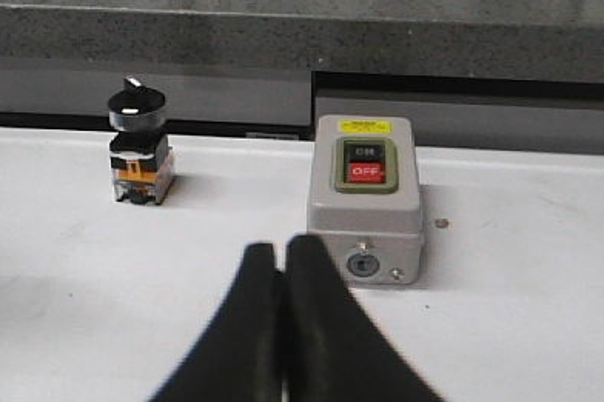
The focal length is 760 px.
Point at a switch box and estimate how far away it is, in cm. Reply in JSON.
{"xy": [365, 201], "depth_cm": 38.2}
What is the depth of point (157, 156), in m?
0.46
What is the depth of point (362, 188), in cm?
38.8
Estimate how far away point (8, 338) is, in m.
0.37
